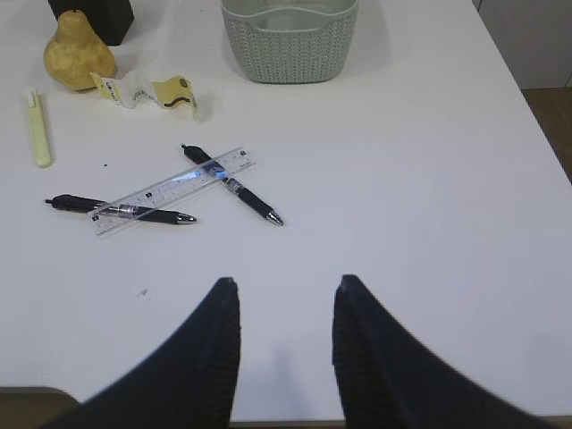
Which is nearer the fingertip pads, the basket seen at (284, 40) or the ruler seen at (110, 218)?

The ruler.

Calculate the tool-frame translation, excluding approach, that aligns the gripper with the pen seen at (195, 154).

Left by 8 cm and down by 7 cm.

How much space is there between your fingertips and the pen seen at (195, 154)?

34 cm.

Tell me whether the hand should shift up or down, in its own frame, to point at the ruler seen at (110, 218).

Down.

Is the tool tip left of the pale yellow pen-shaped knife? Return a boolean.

False

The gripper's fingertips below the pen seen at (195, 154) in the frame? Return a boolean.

True.

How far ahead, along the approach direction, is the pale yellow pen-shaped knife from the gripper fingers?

36 cm.

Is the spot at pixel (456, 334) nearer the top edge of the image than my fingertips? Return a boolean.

False.

